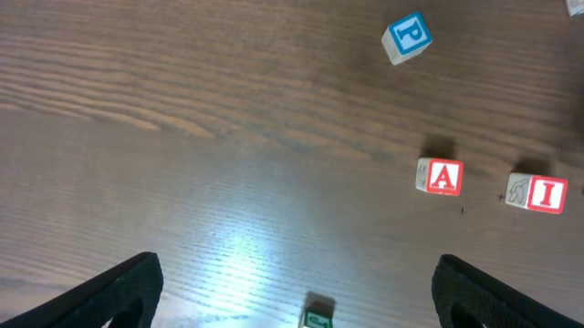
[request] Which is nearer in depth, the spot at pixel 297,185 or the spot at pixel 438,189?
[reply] the spot at pixel 438,189
